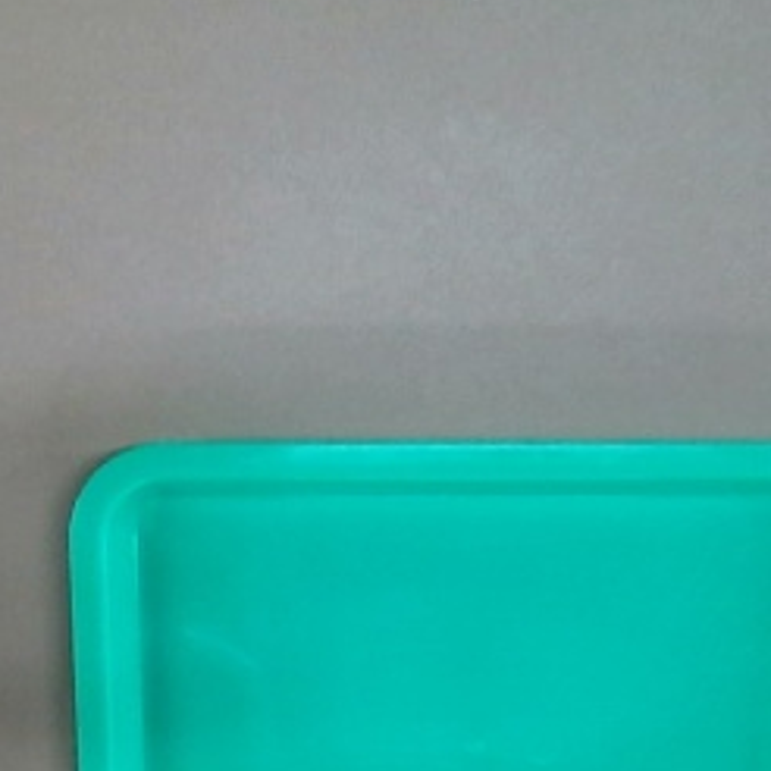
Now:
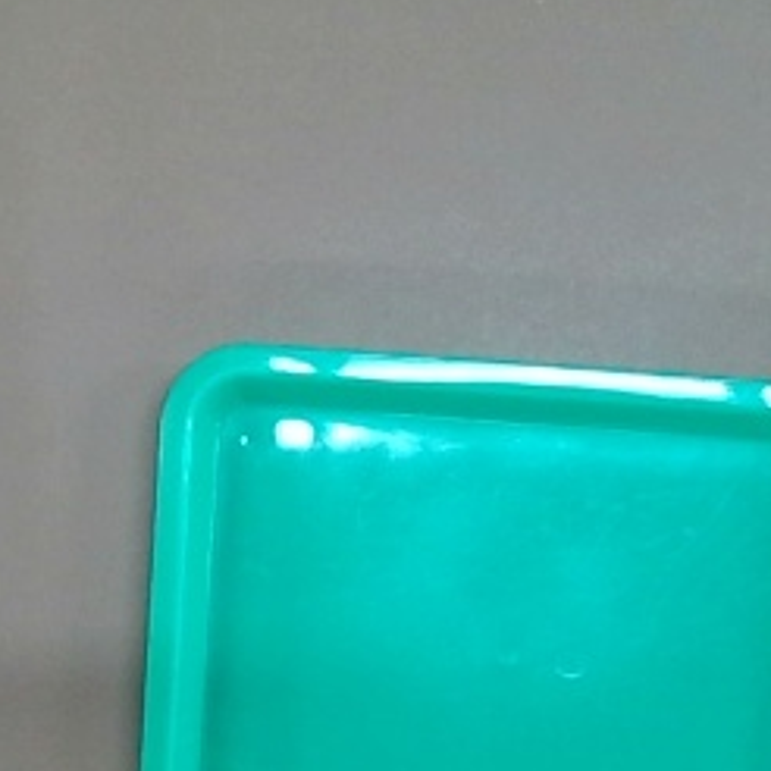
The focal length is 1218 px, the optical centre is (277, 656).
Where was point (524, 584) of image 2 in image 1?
[489, 670]
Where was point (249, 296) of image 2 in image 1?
[157, 374]
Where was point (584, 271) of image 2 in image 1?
[540, 320]
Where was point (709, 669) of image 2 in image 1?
[691, 742]
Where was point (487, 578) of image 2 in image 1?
[447, 666]
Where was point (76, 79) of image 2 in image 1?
out of view
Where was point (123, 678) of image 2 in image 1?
out of view
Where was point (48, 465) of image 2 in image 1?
out of view
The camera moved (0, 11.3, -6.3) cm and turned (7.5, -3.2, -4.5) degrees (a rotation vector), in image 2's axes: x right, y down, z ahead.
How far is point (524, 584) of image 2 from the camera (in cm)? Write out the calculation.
Match in image 1: (489, 670)
Lens distortion: small
Corrected for the turn = (489, 670) rotated by (-7.5, 3.2, 4.5) degrees = (554, 851)
Parallax in y = 851 - 584 = 267 px
Pixels from centre = 851 - 656 = 195 px
Depth = (focal length · move down - pixels from centre · move ahead) / parallax = (1218 · 11.3 - 195 · (-6.3)) / 267 = (13763.4 - (-1228.5)) / 267 = 14991.9 / 267 = 56.1 cm
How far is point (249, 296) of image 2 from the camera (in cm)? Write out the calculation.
Match in image 1: (157, 374)
Lens distortion: small
Corrected for the turn = (157, 374) rotated by (-7.5, 3.2, 4.5) degrees = (243, 533)
Parallax in y = 533 - 296 = 237 px
Pixels from centre = 533 - 656 = -123 px
Depth = (focal length · move down - pixels from centre · move ahead) / parallax = (1218 · 11.3 - (-123) · (-6.3)) / 237 = (13763.4 - 774.9) / 237 = 12988.5 / 237 = 54.8 cm
